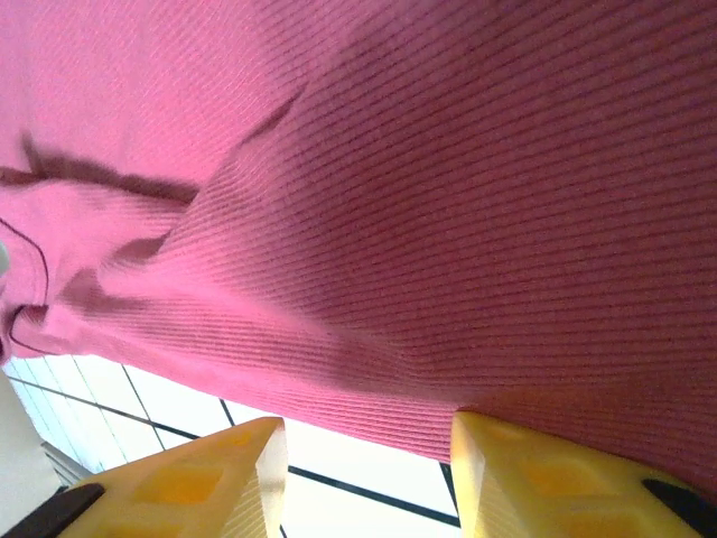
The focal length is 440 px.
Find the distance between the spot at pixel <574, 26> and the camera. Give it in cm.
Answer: Approximately 5.4 cm.
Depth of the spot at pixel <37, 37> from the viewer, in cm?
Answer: Close to 14.4 cm.
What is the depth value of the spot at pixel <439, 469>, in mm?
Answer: I'd estimate 105 mm.
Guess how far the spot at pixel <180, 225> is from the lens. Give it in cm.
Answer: The depth is 11.6 cm.
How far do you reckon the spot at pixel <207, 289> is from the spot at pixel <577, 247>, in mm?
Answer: Estimated: 92 mm.
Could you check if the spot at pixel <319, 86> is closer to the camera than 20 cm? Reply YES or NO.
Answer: YES
